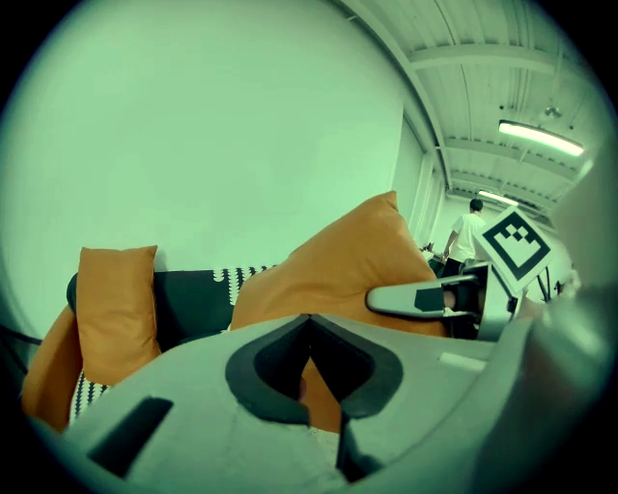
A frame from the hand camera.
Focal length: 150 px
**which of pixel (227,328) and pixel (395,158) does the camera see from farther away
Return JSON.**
{"result": "pixel (395,158)"}

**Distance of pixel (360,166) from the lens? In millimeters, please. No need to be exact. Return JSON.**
{"result_mm": 969}

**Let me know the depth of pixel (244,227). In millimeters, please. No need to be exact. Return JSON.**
{"result_mm": 634}

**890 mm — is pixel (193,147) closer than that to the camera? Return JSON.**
{"result": true}

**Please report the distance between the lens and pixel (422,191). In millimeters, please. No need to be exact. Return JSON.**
{"result_mm": 2336}

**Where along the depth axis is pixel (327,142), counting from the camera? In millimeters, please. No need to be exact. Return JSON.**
{"result_mm": 744}

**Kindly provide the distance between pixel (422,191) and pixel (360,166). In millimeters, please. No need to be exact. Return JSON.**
{"result_mm": 2316}

